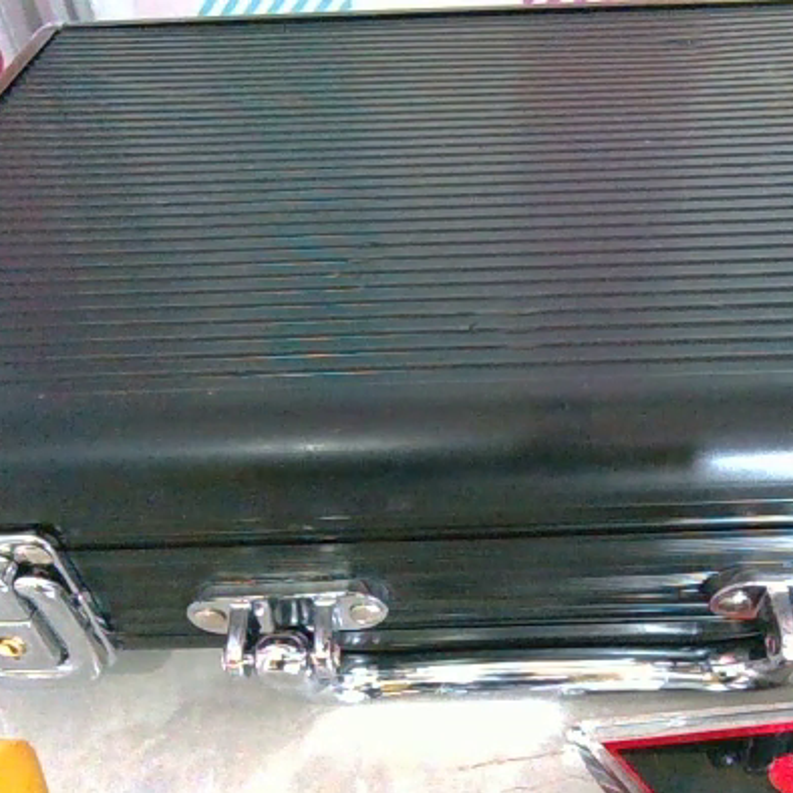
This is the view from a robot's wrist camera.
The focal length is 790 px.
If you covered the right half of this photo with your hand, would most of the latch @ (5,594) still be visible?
yes
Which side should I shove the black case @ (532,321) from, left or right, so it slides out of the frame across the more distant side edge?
right
